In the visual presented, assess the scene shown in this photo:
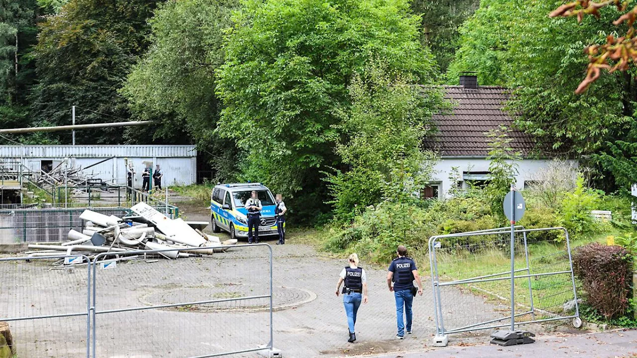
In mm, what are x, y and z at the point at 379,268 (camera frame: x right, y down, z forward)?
(1710, 2505, 19625)

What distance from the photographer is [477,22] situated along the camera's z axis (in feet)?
146

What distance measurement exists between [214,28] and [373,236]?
2204 cm

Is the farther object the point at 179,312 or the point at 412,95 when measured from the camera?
the point at 412,95

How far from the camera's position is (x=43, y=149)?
5309 centimetres

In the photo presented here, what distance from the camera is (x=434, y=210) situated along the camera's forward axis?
71.0 feet

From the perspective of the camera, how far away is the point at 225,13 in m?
40.2

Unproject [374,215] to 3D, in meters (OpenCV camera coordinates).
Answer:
(1.73, 1.13, 21.61)

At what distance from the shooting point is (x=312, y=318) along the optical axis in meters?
13.8

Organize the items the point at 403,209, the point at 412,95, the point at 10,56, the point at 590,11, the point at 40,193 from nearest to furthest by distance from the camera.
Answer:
the point at 590,11
the point at 403,209
the point at 412,95
the point at 40,193
the point at 10,56

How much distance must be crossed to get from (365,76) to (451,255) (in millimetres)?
14016

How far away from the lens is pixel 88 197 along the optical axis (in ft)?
103

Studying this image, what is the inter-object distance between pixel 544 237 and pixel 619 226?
17.2ft

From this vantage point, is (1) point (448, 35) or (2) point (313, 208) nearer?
(2) point (313, 208)

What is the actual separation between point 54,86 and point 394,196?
4780cm

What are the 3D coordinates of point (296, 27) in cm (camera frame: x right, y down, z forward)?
(-87, -611, 2820)

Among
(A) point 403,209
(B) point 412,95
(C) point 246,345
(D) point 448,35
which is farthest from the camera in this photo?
(D) point 448,35

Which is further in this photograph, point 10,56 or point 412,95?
point 10,56

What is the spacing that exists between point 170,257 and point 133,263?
3.38m

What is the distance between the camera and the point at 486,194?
68.5 feet

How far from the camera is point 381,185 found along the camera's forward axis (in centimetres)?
2252

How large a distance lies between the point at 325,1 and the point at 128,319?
19.7 m

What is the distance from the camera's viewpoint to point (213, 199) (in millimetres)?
29062
